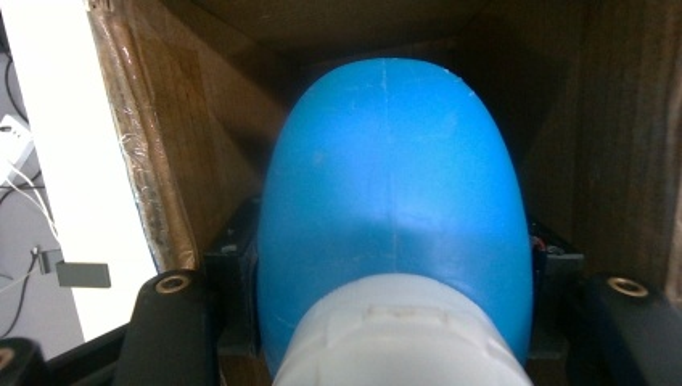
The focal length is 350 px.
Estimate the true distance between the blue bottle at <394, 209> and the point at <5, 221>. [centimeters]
137.8
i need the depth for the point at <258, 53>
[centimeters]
12.9
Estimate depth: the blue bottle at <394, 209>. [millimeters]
66
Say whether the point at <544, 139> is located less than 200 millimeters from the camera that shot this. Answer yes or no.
yes
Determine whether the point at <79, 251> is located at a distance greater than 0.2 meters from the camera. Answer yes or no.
yes
